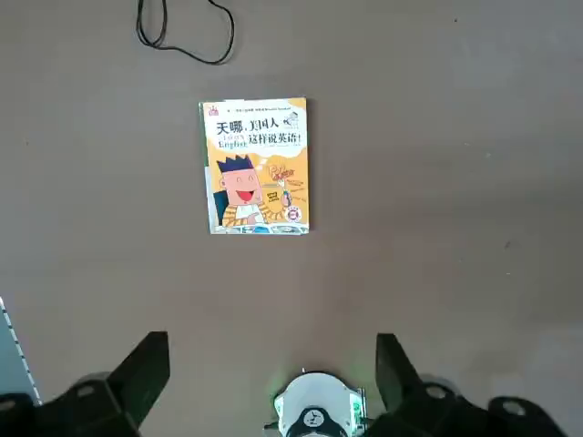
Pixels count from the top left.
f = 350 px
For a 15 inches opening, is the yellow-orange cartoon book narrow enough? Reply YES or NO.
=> YES
